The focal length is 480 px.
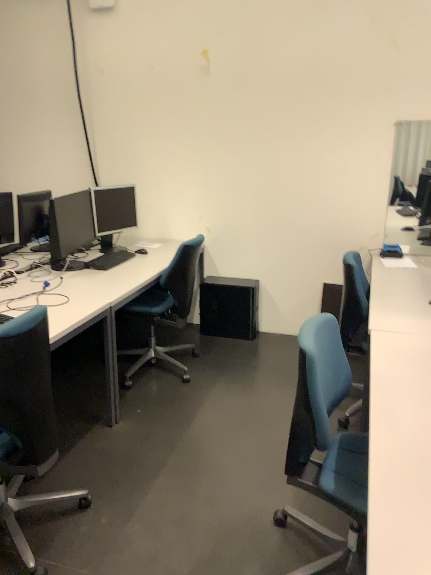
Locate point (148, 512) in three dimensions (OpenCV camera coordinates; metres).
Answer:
(-0.28, 0.98, 2.03)

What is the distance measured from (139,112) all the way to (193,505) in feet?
9.74

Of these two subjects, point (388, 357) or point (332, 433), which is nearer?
point (332, 433)

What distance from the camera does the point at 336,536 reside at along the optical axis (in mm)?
1805

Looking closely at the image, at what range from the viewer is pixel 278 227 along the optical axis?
377cm

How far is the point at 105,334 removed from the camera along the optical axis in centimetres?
255

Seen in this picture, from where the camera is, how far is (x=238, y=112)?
3.62 m

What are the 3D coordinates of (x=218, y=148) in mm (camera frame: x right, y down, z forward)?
(25, -1040, 3736)

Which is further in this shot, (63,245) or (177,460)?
(63,245)

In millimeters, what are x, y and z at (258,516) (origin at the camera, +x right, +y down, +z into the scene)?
(184, 992, 2012)

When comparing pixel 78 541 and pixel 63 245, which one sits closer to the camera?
pixel 78 541

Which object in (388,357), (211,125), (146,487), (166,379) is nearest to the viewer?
(388,357)

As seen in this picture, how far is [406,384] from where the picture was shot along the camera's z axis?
1562mm

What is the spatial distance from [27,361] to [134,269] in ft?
4.62

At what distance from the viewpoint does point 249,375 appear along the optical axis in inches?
128

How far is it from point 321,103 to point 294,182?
58 centimetres

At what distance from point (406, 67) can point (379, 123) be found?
383 millimetres

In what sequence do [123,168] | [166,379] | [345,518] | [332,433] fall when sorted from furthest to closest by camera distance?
[123,168]
[166,379]
[345,518]
[332,433]

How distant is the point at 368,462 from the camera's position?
4.08ft

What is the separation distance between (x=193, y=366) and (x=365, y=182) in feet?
6.01

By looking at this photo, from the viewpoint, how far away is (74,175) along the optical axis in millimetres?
4184

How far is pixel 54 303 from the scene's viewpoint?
7.92ft

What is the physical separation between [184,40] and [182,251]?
1707 millimetres
